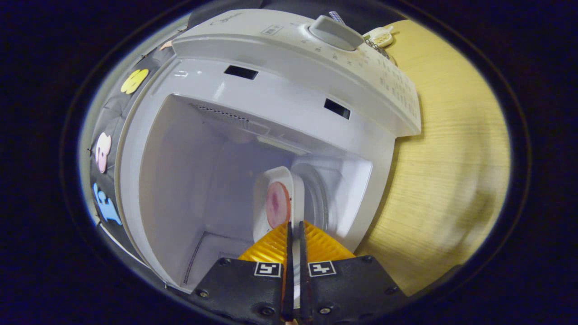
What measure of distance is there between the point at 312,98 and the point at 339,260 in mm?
127

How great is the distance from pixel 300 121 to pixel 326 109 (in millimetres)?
25

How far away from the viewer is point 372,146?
12.0 cm

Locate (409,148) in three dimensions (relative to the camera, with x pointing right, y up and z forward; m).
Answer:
(0.127, 0.021, 0.116)

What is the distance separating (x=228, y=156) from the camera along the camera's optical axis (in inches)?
11.44

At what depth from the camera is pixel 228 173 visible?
29.4 cm

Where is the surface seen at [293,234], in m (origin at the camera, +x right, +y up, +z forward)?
(0.004, -0.071, 0.119)

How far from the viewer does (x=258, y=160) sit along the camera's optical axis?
0.308m

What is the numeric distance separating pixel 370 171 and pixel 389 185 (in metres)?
0.038

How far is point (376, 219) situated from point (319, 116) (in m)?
0.135

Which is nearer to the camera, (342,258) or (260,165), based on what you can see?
(342,258)

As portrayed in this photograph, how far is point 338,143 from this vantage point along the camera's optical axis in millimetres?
112

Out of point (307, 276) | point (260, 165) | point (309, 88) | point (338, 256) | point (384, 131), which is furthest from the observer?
point (260, 165)

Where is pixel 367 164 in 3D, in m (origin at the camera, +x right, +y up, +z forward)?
(0.074, 0.002, 0.126)

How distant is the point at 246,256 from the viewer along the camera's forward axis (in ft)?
0.243

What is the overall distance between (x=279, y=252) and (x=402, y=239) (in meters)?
0.119

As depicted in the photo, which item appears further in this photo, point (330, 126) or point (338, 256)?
point (330, 126)

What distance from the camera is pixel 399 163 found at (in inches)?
4.93

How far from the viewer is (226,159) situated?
28.9cm

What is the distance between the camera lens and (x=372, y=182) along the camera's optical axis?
125mm

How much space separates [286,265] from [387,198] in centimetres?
12.6

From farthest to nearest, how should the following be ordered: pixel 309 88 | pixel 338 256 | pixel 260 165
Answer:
pixel 260 165 > pixel 309 88 > pixel 338 256

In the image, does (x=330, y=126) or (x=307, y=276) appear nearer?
(x=307, y=276)
